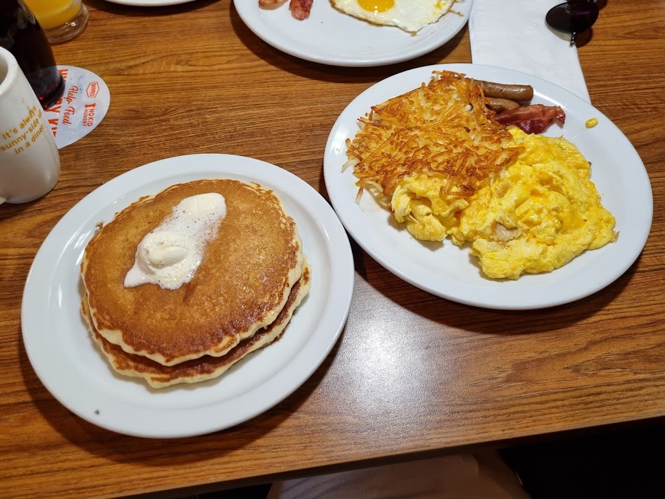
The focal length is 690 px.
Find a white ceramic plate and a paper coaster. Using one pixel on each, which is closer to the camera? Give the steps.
White ceramic plate: at (181, 402), depth ~ 49.3 cm
Paper coaster: at (78, 106), depth ~ 70.4 cm
Comparison: 49.3 < 70.4
Answer: white ceramic plate
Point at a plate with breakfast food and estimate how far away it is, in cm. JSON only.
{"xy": [186, 295], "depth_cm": 50.5}
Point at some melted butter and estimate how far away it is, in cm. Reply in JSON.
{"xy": [177, 243], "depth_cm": 51.1}
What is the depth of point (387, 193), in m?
0.60
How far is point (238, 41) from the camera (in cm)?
77.1
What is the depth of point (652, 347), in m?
0.54
